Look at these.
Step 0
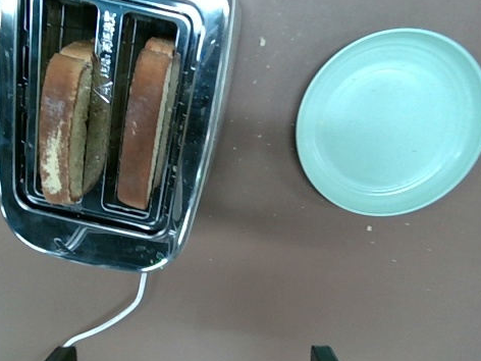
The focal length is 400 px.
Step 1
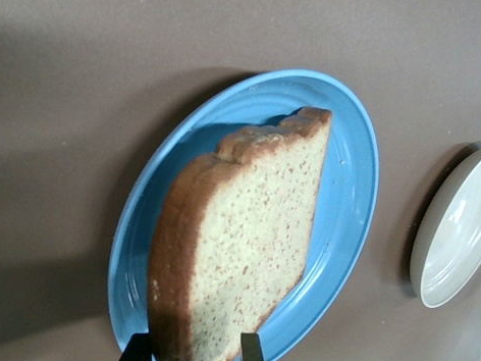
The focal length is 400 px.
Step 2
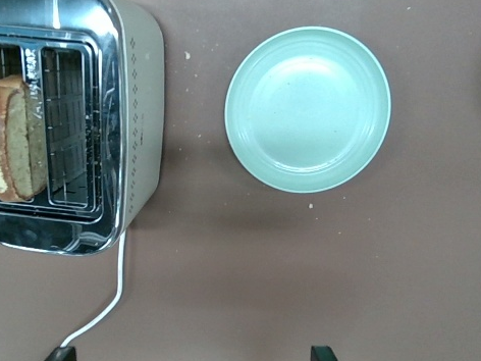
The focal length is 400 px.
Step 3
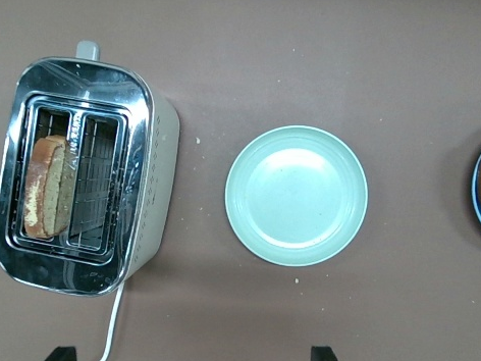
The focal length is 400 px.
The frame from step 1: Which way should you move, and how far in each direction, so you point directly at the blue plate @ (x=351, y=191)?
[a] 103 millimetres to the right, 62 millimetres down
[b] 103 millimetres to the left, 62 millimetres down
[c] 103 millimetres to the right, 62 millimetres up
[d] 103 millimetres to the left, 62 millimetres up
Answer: c
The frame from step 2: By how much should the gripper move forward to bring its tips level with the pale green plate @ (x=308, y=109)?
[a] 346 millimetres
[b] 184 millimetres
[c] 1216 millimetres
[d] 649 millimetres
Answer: a
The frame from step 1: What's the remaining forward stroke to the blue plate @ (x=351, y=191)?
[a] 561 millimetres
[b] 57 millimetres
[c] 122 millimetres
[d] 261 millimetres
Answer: c
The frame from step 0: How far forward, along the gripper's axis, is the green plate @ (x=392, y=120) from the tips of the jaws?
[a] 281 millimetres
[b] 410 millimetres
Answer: a
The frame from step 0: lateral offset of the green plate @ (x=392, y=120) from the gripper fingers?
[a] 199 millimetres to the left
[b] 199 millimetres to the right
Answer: b
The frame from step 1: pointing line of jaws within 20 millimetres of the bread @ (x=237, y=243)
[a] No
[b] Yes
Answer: a
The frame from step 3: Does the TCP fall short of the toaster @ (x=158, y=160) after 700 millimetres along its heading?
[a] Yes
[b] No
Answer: b
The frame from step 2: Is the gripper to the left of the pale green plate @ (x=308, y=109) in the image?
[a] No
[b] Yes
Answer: b
